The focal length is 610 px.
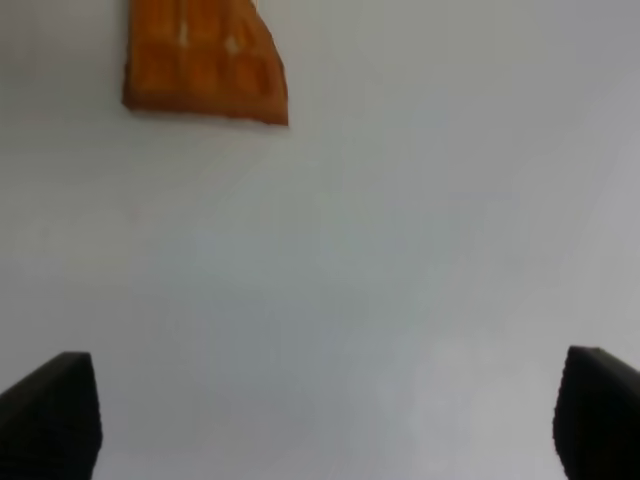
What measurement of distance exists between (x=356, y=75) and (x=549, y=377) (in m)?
0.205

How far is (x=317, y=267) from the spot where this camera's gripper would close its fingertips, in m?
0.219

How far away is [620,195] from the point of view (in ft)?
1.174

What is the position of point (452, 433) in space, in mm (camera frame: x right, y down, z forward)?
(74, 109, 348)

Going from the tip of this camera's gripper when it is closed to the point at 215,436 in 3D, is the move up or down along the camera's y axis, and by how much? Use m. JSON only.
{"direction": "down", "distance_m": 0.076}

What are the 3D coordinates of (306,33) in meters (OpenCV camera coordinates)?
(-0.009, -0.114, 0.336)

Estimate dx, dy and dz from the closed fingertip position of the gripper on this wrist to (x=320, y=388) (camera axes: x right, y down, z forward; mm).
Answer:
(-3, 52, 219)

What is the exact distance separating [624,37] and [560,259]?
0.441ft

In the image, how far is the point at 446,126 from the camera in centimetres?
34.6

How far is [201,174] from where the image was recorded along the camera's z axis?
0.331 m

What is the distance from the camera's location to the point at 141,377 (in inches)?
12.93

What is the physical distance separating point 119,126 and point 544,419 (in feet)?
0.945

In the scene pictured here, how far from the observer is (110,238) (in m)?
0.326

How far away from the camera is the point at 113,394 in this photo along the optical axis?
0.327m

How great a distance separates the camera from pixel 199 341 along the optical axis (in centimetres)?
33.2

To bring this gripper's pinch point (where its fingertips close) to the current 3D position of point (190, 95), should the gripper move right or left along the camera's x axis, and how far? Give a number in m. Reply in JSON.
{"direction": "left", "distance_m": 0.067}

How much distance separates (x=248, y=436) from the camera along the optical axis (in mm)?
335

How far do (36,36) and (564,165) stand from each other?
29.7 centimetres

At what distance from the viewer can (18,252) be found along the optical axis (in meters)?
0.320

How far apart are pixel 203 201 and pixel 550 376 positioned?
0.725ft

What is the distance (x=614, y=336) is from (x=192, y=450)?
24.9 cm

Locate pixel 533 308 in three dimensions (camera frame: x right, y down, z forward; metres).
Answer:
(0.122, 0.039, 0.353)
